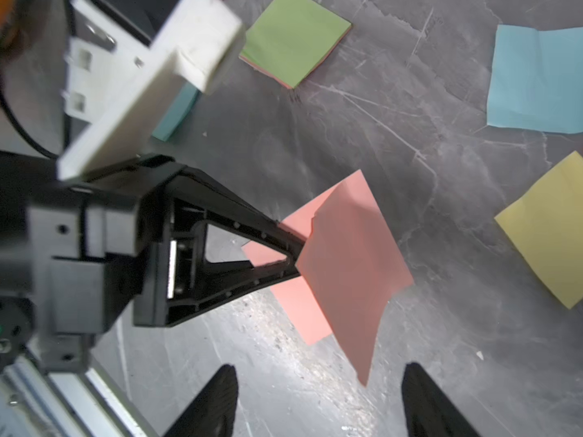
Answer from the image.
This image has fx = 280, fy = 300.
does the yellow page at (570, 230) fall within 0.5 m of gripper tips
Yes
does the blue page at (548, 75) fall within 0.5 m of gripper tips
Yes
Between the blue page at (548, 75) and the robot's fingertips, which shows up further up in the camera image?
The blue page at (548, 75)
